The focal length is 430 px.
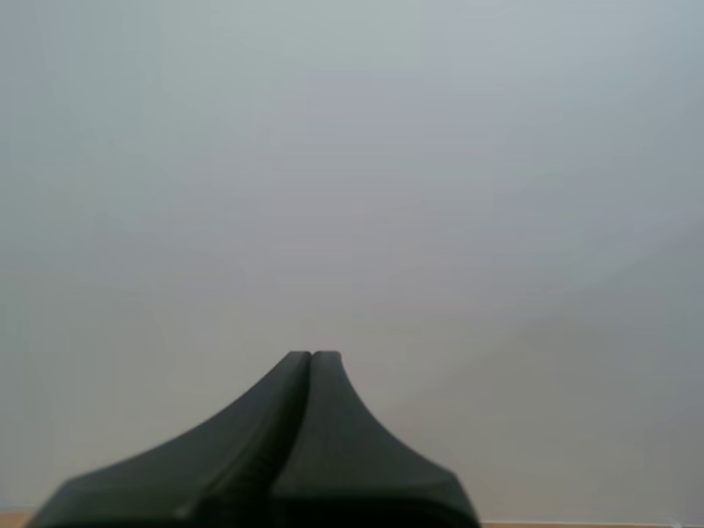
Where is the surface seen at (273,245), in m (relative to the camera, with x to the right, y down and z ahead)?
(-0.084, -0.017, 0.418)

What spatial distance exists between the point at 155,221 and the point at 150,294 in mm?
75

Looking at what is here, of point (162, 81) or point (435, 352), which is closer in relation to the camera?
point (162, 81)

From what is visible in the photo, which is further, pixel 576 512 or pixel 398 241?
pixel 576 512

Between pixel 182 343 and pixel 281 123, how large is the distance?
0.802 ft

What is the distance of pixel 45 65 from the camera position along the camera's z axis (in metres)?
0.362

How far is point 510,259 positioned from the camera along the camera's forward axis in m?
0.434

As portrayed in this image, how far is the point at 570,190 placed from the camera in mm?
417

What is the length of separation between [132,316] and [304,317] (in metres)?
0.173

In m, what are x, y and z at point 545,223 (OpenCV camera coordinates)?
(0.185, -0.039, 0.425)

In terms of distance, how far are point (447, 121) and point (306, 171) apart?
13.8 cm

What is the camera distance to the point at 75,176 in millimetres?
391

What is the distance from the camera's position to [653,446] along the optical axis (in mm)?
504

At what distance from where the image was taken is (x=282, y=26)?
14.31 inches

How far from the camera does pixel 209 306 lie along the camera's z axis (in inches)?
16.98

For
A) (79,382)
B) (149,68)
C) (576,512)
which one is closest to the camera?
(149,68)

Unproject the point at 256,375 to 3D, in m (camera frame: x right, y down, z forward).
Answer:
(-0.110, 0.120, 0.454)

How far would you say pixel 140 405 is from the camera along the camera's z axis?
0.456 meters

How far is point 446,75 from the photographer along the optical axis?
0.381 meters

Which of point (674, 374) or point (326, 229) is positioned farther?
point (674, 374)

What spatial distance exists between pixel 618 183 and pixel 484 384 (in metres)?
0.249

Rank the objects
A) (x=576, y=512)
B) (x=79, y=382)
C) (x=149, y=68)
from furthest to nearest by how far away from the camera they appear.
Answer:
(x=576, y=512), (x=79, y=382), (x=149, y=68)

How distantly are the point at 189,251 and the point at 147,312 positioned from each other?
3.15 inches
